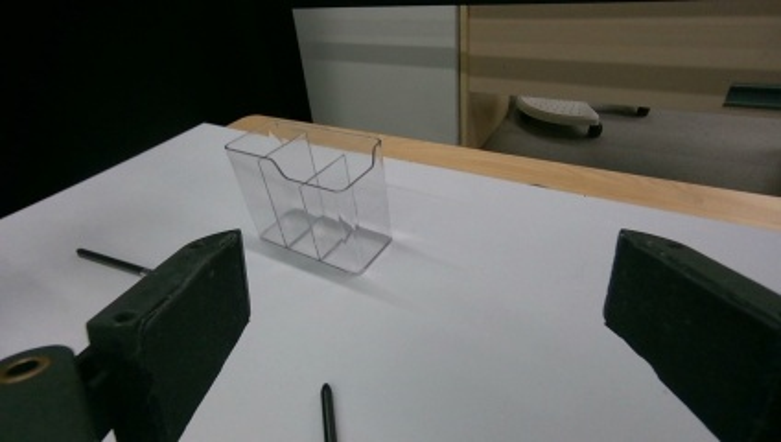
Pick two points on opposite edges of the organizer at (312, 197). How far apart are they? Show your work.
Real span ≈ 11.2 cm
Edges: (306, 133), (310, 256)
Span in pixels = √((310 - 306)² + (256 - 133)²) = 123 px
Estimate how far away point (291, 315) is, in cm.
31.5
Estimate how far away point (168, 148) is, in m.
0.613
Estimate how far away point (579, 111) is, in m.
1.784
